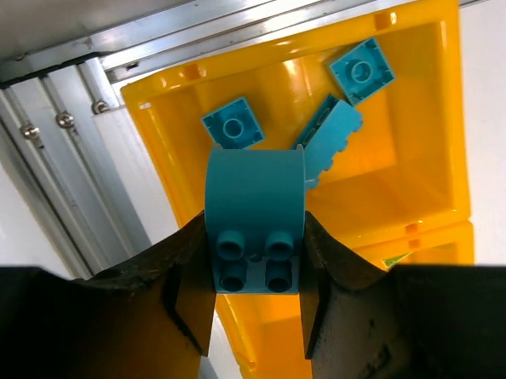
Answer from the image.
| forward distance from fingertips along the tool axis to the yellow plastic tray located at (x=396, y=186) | 57 millimeters |
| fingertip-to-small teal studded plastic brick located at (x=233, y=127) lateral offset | left 20 millimeters |
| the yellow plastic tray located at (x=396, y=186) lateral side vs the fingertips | right |
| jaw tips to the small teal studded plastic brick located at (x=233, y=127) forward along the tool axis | 85 millimeters |
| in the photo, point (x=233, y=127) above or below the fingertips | above |
